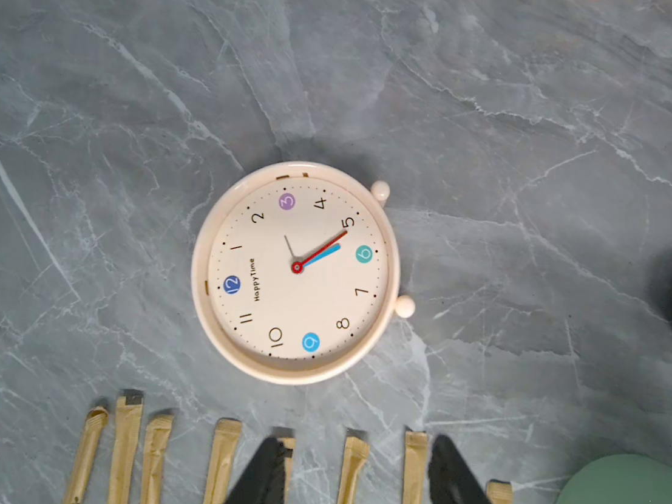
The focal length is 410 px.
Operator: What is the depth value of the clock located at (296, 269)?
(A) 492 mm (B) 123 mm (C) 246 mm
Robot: C
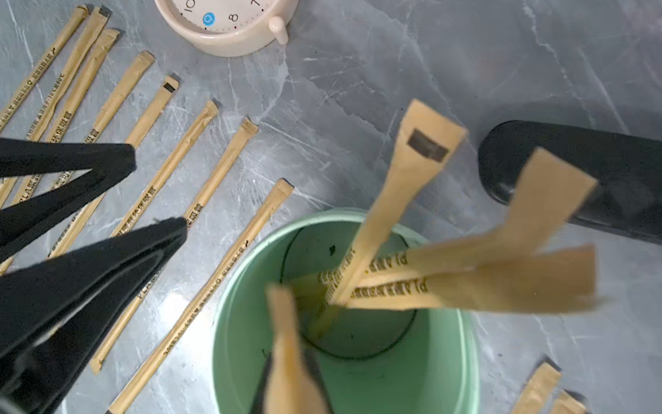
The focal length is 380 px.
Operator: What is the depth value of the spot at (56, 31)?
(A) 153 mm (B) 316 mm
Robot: B
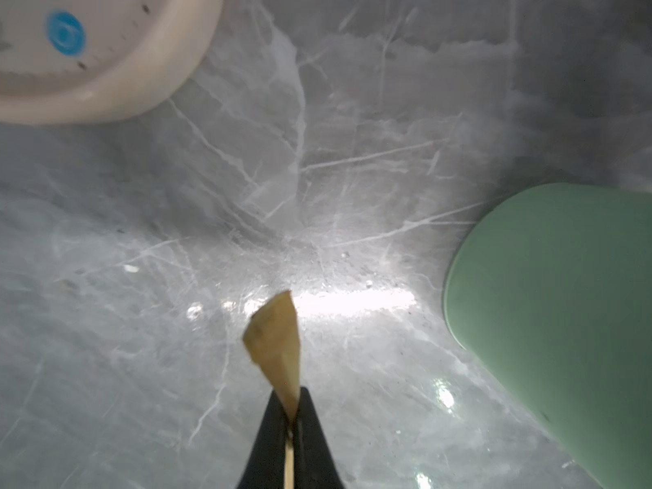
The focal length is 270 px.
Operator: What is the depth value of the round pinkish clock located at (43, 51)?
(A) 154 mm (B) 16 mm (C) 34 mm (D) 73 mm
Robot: D
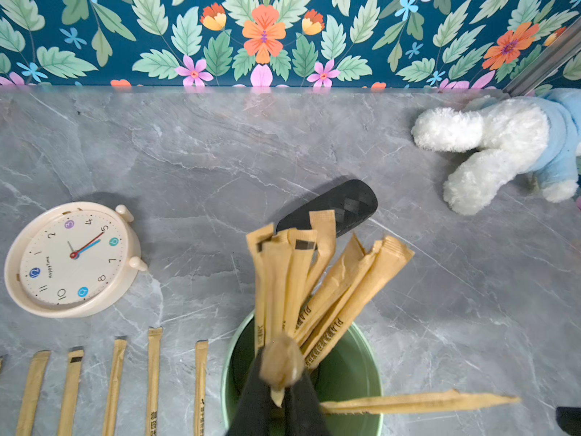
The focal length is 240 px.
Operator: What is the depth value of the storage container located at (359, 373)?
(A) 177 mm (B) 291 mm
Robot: A
